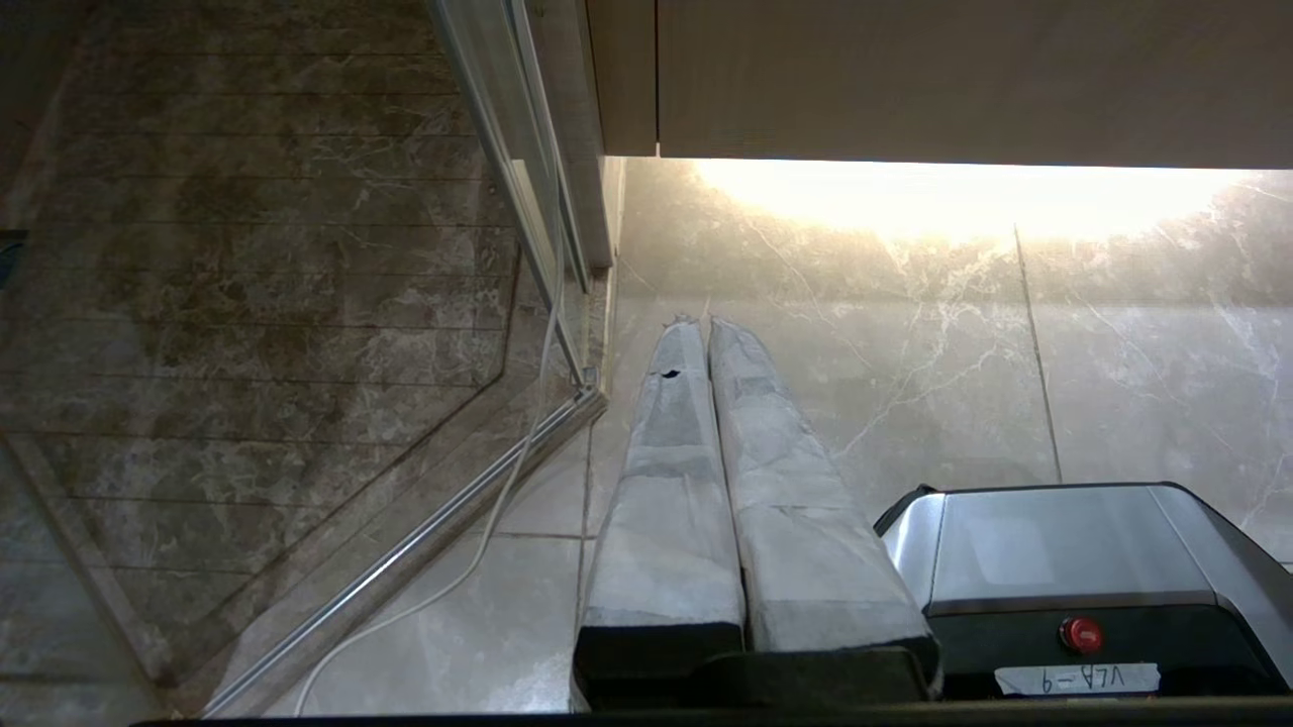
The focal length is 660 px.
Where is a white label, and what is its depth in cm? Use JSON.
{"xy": [1066, 680], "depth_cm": 51.4}
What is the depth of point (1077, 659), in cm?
51.7
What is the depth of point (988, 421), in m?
0.820
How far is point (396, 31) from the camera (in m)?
1.043
